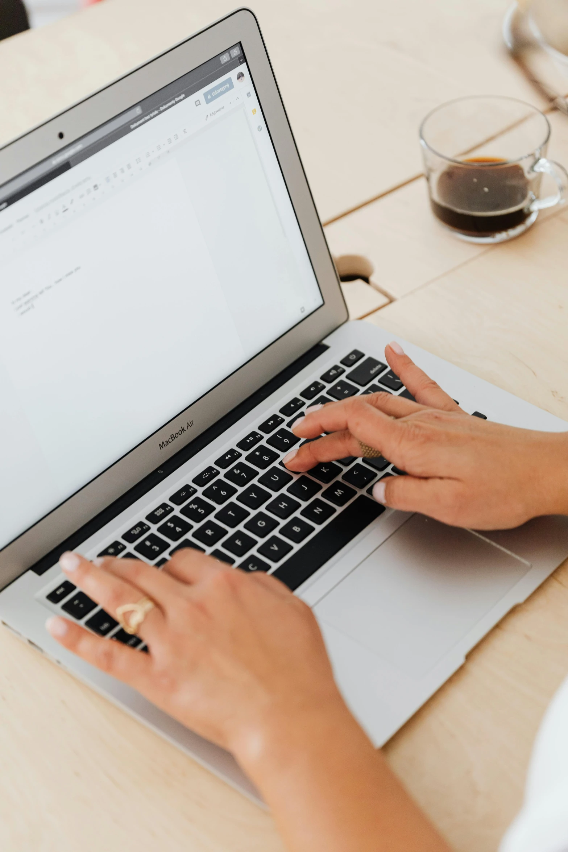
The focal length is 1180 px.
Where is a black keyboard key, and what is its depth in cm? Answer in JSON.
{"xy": [329, 541], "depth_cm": 57.9}
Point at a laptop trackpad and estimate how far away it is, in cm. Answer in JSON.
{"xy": [420, 593], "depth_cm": 55.4}
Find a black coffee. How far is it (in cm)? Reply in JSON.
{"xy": [482, 197], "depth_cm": 74.4}
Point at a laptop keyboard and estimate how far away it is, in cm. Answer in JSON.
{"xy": [259, 503], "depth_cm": 59.6}
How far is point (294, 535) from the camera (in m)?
0.581
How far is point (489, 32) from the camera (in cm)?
95.2
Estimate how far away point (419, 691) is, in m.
0.526
